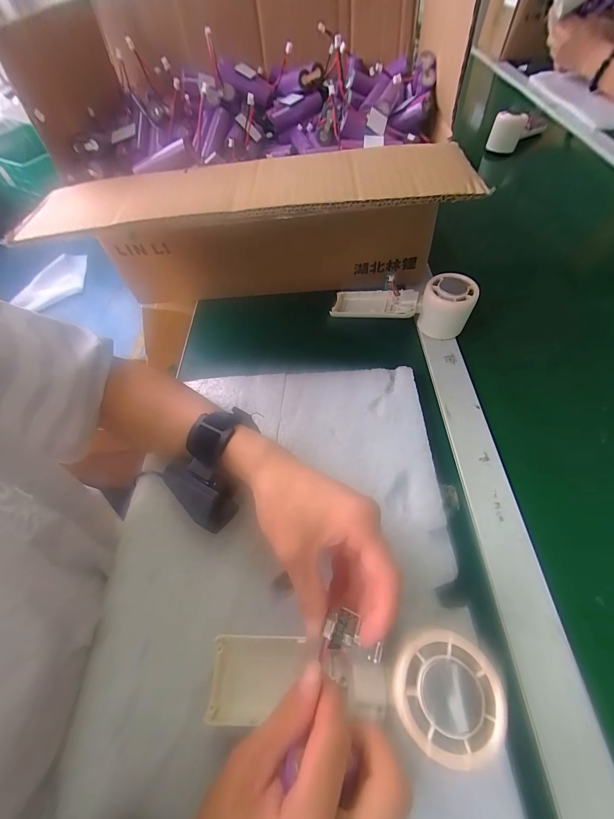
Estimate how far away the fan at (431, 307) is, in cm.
39.4
